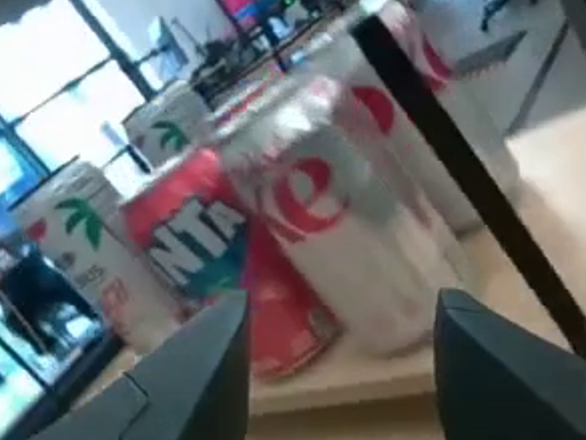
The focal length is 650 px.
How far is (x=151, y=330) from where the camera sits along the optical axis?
13.86 inches

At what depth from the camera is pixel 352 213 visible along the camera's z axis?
254 millimetres

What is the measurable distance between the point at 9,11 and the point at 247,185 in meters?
4.200

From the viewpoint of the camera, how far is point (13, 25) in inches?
153.34

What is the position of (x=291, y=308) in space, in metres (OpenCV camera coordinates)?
(0.000, 0.042, 0.309)

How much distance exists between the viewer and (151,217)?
295 millimetres

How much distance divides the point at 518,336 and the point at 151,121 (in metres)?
0.369

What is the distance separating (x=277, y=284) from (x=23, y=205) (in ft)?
0.473

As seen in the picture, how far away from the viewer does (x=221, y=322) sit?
0.092 meters

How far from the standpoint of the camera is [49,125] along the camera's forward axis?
12.640 ft

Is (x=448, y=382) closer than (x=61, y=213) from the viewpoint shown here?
Yes

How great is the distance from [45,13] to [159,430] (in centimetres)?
441.3

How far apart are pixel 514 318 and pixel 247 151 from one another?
126 mm

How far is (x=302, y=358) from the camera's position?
32.4 centimetres

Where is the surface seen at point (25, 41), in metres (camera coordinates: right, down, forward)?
(-1.597, -1.064, 3.899)

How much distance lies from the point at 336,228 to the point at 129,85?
414.4cm

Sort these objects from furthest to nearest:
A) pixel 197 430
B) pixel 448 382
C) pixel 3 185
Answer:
pixel 3 185 > pixel 448 382 > pixel 197 430

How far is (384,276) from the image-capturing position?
10.43 inches

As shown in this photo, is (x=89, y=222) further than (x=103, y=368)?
No

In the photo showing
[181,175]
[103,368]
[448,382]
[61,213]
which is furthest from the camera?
[103,368]

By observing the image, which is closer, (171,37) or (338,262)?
(338,262)

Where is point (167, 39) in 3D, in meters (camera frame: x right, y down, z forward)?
(-0.760, -1.094, 3.971)

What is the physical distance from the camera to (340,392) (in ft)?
1.016
